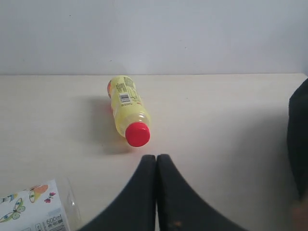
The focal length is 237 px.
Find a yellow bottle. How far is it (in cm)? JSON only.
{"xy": [125, 103], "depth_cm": 42.2}
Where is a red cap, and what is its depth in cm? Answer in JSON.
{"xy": [138, 134], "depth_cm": 37.4}
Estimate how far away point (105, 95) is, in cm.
58.3
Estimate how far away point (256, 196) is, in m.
0.34
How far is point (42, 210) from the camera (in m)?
0.30
